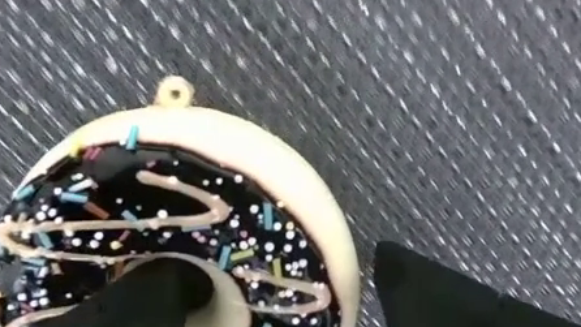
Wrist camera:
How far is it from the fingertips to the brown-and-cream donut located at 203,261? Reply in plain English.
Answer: The brown-and-cream donut located at 203,261 lies roughly 3.0 centimetres from the fingertips.
